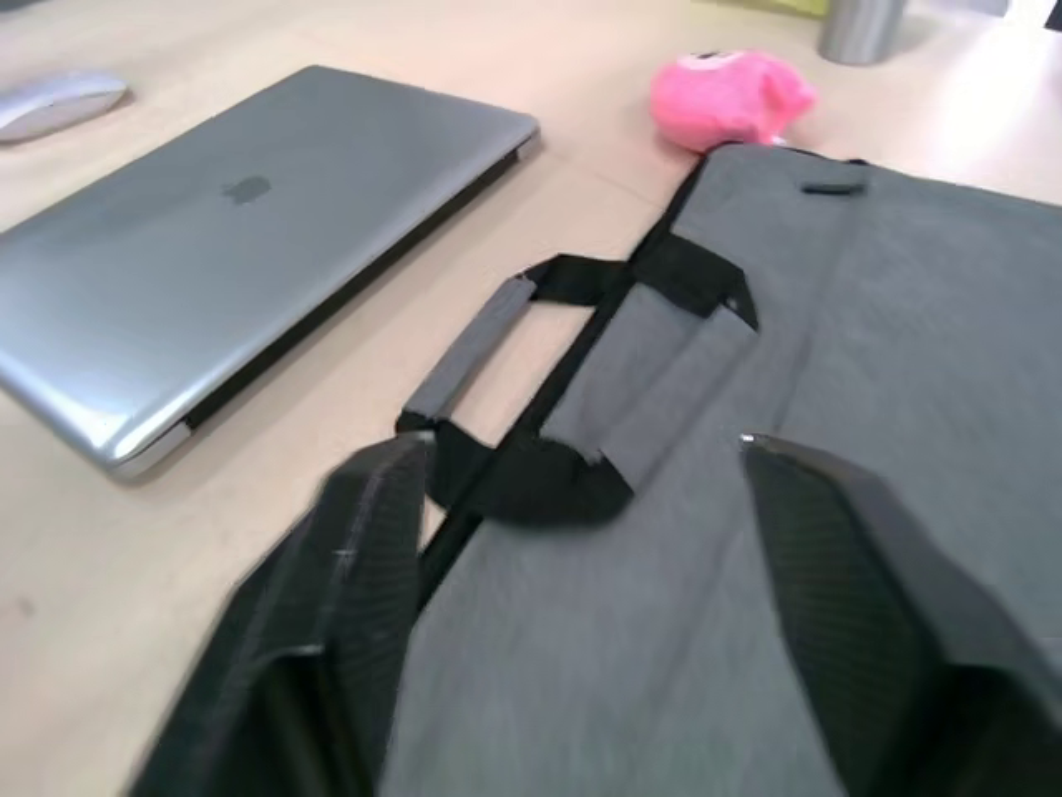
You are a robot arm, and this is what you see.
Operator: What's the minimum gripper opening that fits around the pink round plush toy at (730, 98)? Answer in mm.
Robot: 52 mm.
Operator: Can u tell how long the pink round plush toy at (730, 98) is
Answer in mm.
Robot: 103 mm.
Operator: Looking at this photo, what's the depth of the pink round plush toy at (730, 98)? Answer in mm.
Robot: 378 mm.
